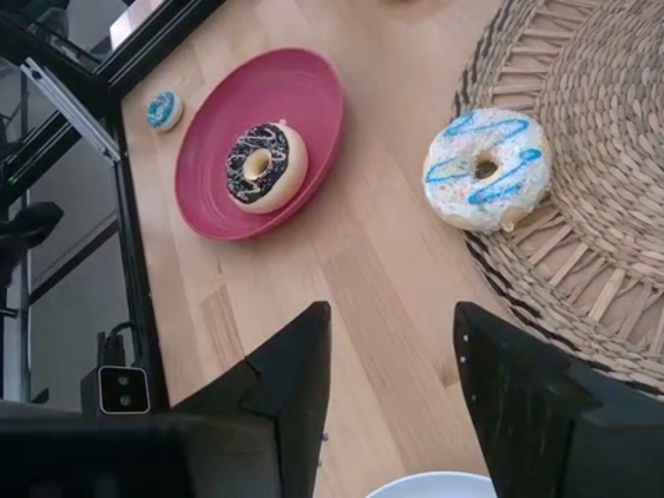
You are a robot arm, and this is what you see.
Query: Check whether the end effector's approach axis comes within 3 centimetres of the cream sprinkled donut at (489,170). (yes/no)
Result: No
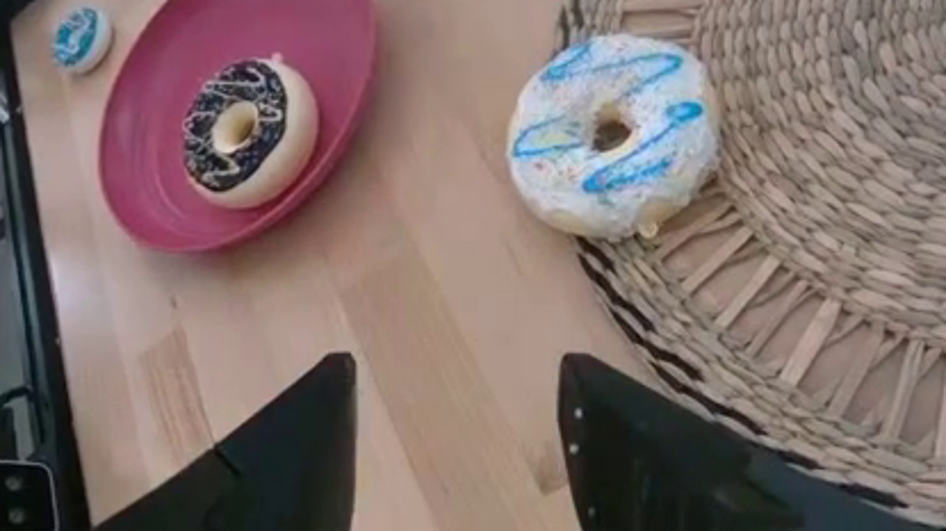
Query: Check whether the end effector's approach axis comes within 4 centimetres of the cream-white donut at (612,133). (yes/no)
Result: No
